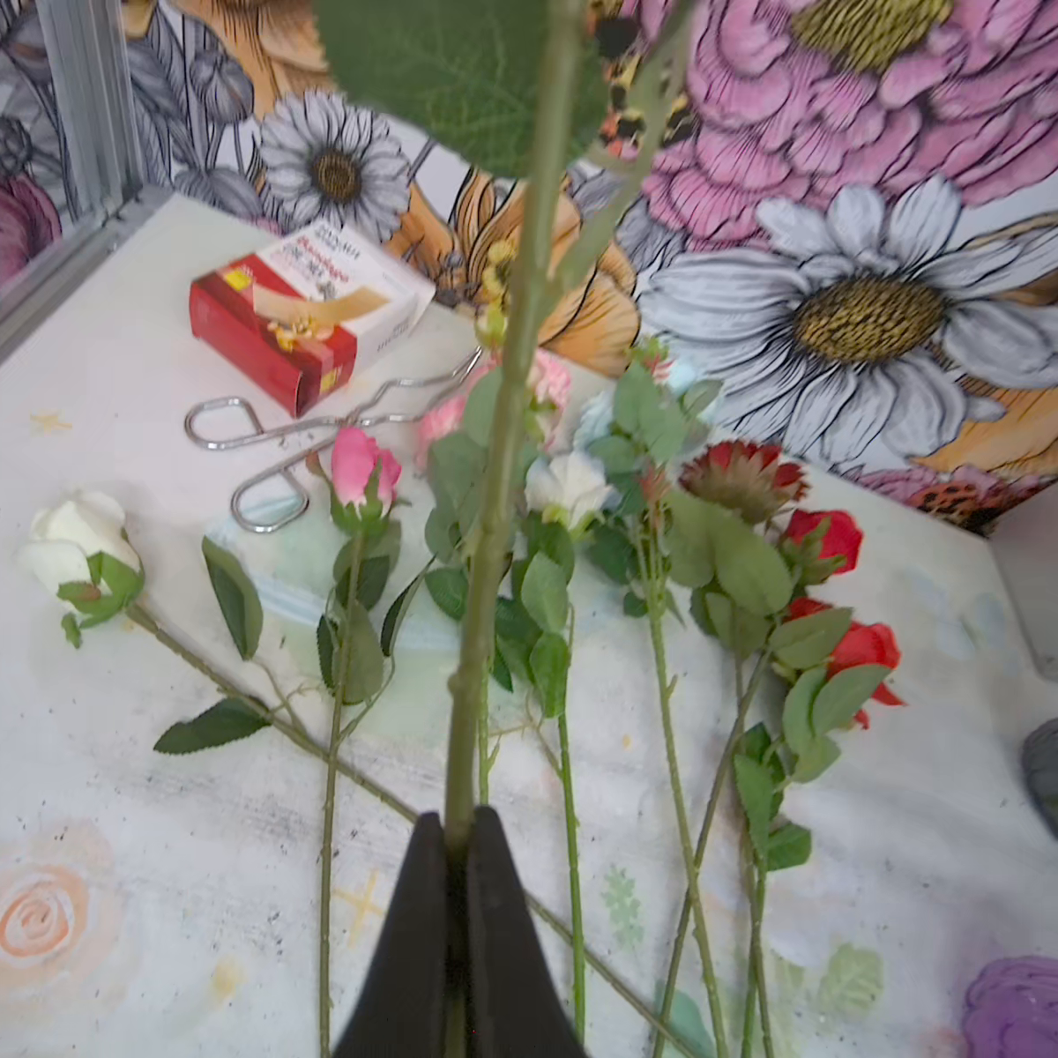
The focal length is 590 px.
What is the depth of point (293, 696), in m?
0.328
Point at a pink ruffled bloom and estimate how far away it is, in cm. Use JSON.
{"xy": [883, 93], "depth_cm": 37.7}
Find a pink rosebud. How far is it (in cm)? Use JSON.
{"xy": [361, 460], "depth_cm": 36.7}
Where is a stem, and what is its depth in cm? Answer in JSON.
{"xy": [654, 516], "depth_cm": 43.8}
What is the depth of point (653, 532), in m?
0.431
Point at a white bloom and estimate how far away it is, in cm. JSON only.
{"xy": [848, 332], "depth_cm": 49.8}
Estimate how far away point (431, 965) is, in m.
0.065
